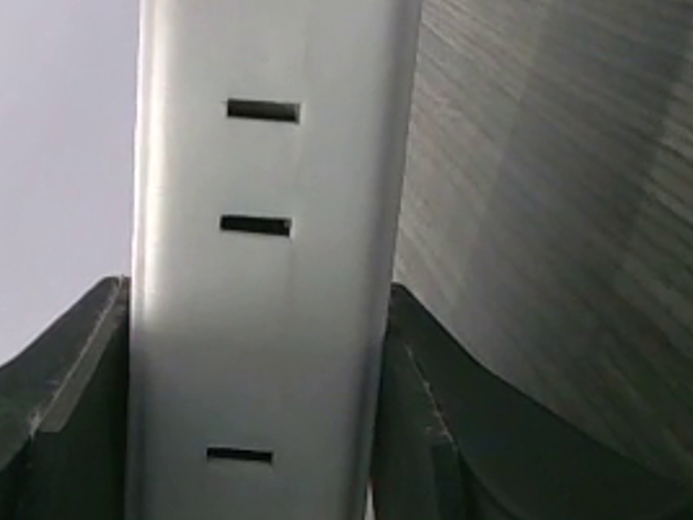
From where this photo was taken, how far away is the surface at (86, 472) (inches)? 3.8 inches
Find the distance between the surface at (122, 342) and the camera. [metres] 0.119 metres
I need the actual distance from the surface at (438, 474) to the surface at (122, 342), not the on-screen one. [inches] 1.9 inches
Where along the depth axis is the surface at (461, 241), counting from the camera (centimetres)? 19.7 centimetres
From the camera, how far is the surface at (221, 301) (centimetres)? 11.1 centimetres
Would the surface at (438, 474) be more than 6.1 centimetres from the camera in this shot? yes
